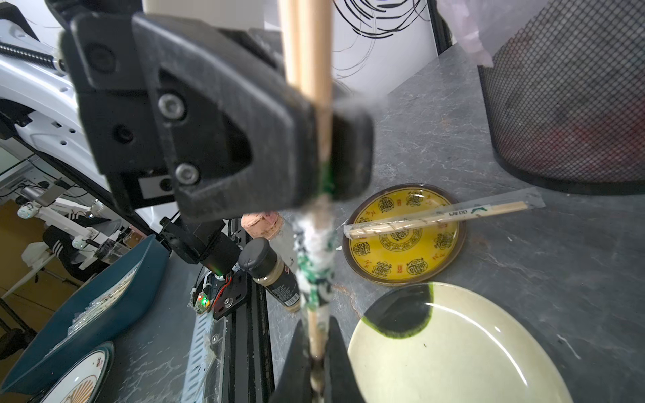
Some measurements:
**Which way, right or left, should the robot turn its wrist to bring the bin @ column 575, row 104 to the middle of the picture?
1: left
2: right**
2

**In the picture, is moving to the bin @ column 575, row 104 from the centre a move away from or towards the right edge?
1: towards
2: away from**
1

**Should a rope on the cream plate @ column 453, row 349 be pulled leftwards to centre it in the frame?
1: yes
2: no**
1

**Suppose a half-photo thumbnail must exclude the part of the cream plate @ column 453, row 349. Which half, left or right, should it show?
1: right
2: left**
2

